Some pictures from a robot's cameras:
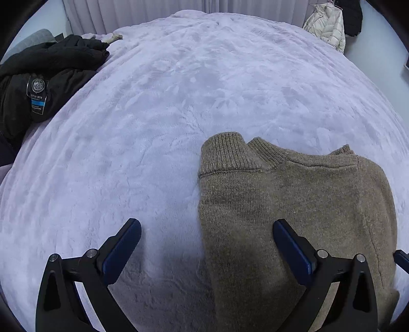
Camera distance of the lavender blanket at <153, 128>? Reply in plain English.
The camera is 152 mm from the lavender blanket at <153, 128>.

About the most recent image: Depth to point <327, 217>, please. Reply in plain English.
96 mm or so.

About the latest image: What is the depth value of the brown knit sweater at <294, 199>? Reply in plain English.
That's 108 mm.

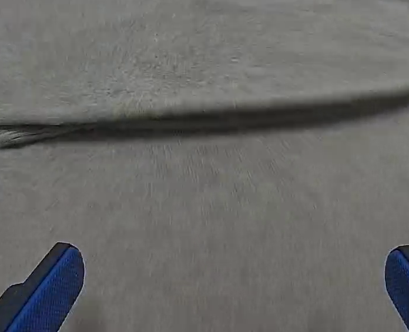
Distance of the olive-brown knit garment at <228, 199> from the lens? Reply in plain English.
191 mm or so.

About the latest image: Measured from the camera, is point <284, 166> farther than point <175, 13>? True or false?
false

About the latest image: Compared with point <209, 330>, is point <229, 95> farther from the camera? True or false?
true

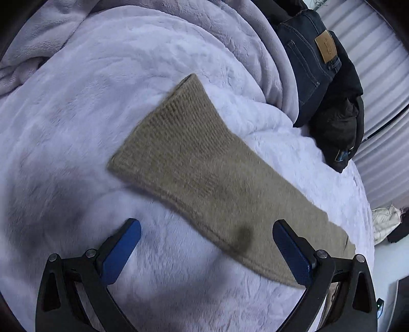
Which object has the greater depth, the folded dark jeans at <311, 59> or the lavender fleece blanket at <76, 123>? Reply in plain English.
That's the folded dark jeans.

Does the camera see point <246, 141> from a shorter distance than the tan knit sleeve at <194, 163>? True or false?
false

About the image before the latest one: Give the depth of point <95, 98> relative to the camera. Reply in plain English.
204 mm or so.

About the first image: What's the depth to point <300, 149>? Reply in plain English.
It's 141 mm away.

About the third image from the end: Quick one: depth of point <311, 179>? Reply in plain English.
It's roughly 111 mm from the lens.

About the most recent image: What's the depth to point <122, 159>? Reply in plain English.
Its depth is about 88 mm.

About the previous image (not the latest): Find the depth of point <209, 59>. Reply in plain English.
About 232 mm from the camera.

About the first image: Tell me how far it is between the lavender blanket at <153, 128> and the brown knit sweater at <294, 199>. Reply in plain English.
I'd say 146 mm.

